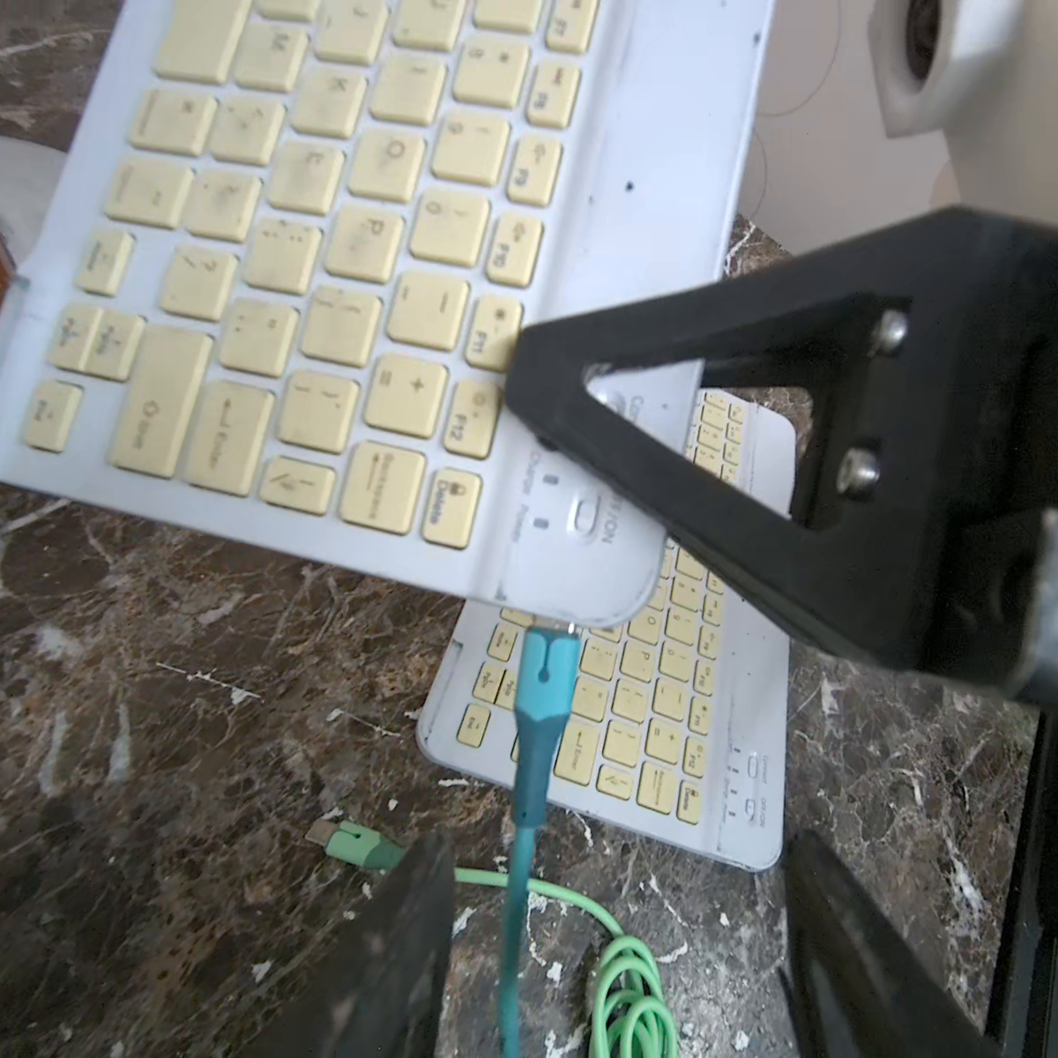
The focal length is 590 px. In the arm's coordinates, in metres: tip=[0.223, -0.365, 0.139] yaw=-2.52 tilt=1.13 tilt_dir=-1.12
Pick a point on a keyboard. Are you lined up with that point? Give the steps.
Keyboard: pixel (354, 185)
Spot straight below the gripper: (485, 928)
Offset right in the picture: about -0.065 m
Offset up in the picture: about 0.109 m
Picture right, in the arm's axes = (cos(yaw), sin(yaw)) = (cos(-2.52), sin(-2.52)) = (-0.813, -0.582)
Picture up, in the arm's axes = (-sin(yaw), cos(yaw)) = (0.582, -0.813)
Move = offset right * picture right + offset up * picture up = -0.065 * (-0.813, -0.582) + 0.109 * (0.582, -0.813) = (0.116, -0.051) m
Target = tip + move = (0.223, -0.365) + (0.116, -0.051) = (0.339, -0.416) m
Distance to move = sqrt(0.116^2 + (-0.051)^2) = 0.127 m
Lined up (within 0.02 m)? 0.127 >= 0.02, so no
